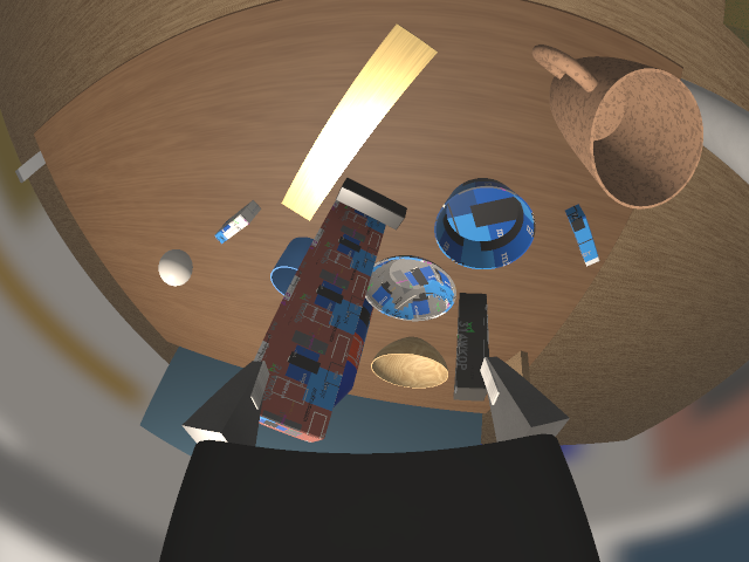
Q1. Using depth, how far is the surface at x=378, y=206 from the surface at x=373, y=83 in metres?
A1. 0.107

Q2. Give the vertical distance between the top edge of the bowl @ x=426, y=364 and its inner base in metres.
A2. 0.046

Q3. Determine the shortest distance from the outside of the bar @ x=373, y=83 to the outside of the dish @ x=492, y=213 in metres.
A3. 0.081

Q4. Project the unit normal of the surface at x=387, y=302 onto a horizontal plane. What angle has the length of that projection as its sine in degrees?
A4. 51

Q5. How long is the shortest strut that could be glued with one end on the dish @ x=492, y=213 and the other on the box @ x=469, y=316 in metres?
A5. 0.071

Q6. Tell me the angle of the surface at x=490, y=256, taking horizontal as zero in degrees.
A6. 74

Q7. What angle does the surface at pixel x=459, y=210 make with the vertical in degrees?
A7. 90

